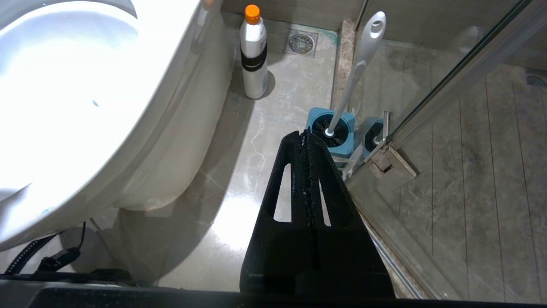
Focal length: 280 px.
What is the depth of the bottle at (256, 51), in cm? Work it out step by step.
Real size: about 6.4 cm
Edge pixels: (240, 52), (267, 51)
Apparent size = sqrt((267 - 240)^2 + (52 - 51)^2) = 27 px
Distance from the camera = focal length * real size / apparent size = 280 * 6.4 / 27 = 66.4 cm
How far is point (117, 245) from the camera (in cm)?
64.5
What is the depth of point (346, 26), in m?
0.90
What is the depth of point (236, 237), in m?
0.65
